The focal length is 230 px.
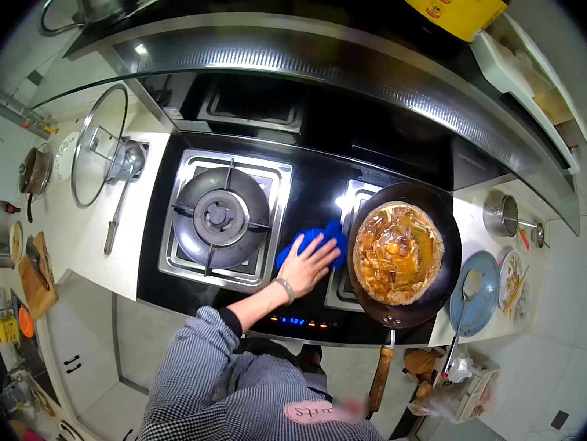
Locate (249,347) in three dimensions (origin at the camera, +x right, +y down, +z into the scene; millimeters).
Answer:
(-138, 389, 610)

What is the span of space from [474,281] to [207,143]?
3.089 feet

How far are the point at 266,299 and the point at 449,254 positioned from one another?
46.6cm

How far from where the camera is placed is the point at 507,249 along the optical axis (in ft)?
1.898

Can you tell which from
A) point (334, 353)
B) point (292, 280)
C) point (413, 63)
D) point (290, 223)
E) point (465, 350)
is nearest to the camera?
point (413, 63)

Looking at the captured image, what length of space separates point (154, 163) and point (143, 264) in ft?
0.934

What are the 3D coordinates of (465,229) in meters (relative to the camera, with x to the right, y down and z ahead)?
(0.582, 0.022, 0.601)

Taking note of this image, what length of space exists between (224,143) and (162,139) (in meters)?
0.199

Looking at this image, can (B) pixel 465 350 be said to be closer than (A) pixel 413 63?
No

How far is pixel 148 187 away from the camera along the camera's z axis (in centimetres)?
53.6

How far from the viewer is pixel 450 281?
1.478 ft

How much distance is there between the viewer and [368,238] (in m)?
0.495

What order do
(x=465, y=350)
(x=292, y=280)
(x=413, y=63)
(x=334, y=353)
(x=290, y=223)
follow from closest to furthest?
(x=413, y=63)
(x=292, y=280)
(x=290, y=223)
(x=465, y=350)
(x=334, y=353)

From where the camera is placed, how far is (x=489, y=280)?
537 millimetres

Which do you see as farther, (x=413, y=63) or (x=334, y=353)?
(x=334, y=353)

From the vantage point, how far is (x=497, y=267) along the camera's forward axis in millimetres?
528

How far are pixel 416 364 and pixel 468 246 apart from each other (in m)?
1.065

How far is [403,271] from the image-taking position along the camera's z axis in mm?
482

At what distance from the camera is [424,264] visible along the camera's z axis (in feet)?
1.638

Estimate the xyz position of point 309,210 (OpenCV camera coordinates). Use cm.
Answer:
(3.9, -2.4, 56.7)

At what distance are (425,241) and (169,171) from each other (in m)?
0.761

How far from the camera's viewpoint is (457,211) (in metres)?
0.603

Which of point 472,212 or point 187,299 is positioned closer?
point 187,299
